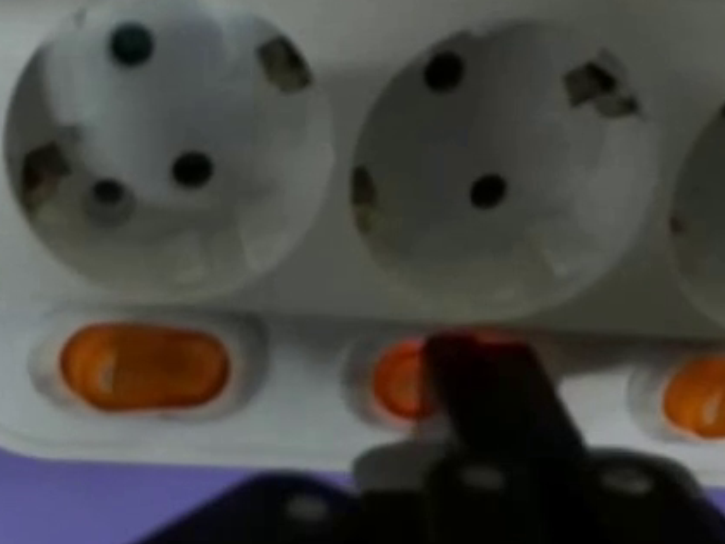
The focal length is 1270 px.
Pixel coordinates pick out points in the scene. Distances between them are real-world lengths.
straight-line distance the spot at <130, 531> to the spot at <145, 78>: 9 cm
the spot at <130, 531> observed depth: 22 cm
line length the spot at <494, 251> to the spot at <149, 178>: 5 cm
